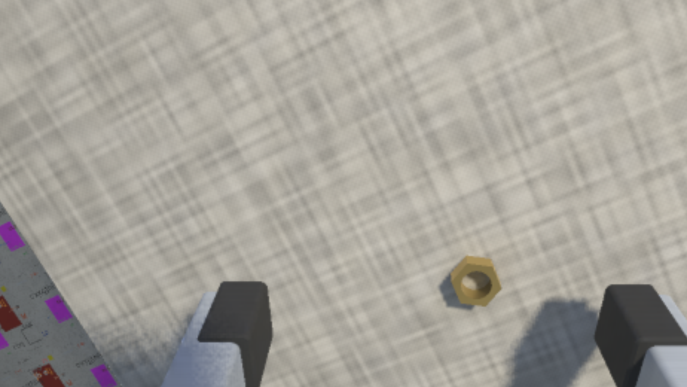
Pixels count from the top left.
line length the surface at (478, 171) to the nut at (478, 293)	1.1 inches
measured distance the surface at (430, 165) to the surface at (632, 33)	1.9 inches
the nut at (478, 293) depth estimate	5.0 inches
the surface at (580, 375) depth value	5.1 inches
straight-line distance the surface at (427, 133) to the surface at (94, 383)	46.3 inches
